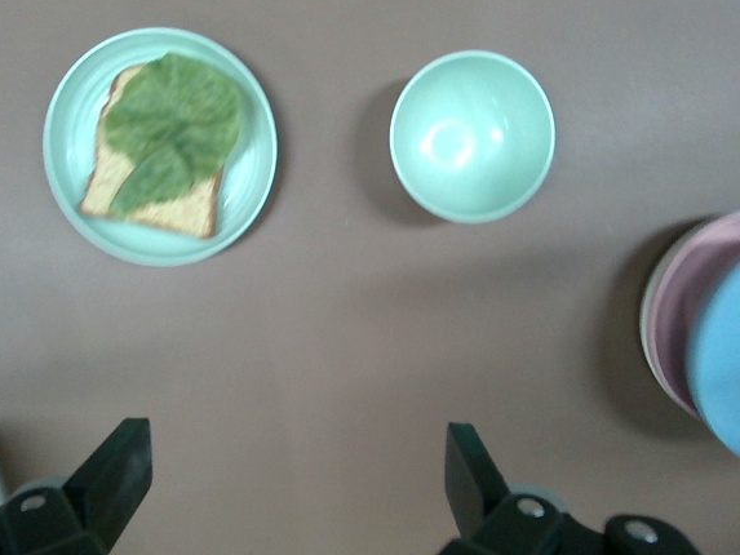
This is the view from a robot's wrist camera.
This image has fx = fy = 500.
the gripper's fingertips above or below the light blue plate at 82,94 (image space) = below
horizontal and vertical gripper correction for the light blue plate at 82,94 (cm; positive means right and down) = -21, -18
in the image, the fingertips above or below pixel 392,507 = above
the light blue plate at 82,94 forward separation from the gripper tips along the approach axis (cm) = 29
